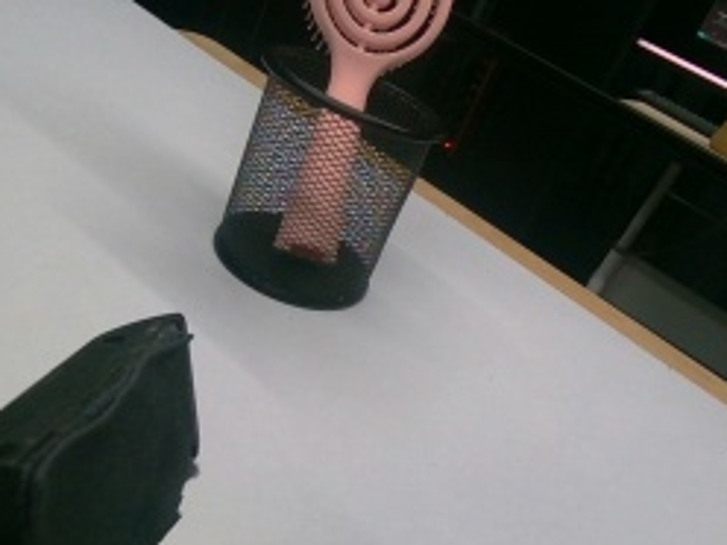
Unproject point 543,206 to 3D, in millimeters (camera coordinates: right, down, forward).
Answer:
(531, -193, 1837)

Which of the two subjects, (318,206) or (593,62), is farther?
(593,62)

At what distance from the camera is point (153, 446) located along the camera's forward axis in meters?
0.075

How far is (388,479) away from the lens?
0.770ft

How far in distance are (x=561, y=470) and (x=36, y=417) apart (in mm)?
257

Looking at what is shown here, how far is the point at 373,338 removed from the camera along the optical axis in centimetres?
31.4

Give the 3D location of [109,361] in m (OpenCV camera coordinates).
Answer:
(-0.028, 0.010, 0.074)

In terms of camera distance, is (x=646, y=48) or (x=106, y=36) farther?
(x=646, y=48)

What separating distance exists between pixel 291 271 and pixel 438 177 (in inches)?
72.81

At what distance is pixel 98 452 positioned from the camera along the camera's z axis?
6.4 centimetres

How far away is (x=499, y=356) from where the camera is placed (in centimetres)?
34.7

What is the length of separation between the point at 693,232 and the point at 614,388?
149.7 cm

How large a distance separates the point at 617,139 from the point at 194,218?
1.588 meters

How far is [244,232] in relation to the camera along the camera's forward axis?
1.009 feet

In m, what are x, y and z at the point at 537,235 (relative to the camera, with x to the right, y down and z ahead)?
(0.519, -0.108, 1.854)

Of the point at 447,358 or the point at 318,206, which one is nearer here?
the point at 318,206

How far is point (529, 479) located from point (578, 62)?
1.592 meters

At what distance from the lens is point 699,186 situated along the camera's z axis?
5.336 ft

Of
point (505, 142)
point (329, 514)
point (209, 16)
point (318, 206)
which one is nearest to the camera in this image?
point (329, 514)

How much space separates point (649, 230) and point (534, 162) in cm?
38.8

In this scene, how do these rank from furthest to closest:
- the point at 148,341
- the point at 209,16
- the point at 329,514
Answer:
the point at 209,16
the point at 329,514
the point at 148,341

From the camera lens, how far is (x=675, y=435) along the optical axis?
13.57 inches

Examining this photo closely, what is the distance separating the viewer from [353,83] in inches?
12.80
